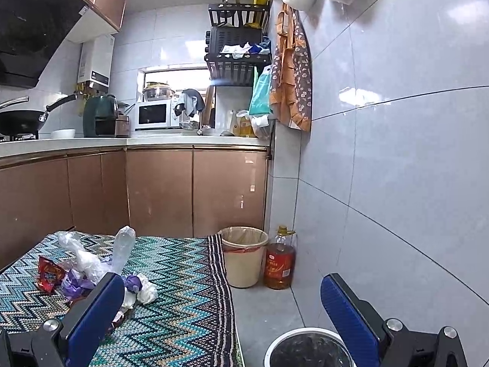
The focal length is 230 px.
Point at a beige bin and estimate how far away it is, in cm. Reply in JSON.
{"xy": [244, 257], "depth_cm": 117.0}
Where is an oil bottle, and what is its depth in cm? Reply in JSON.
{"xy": [277, 260], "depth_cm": 119.2}
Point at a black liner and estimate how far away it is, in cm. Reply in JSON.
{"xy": [308, 365], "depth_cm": 55.4}
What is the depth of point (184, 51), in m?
1.731
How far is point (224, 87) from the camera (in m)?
1.784
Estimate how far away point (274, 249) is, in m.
1.213
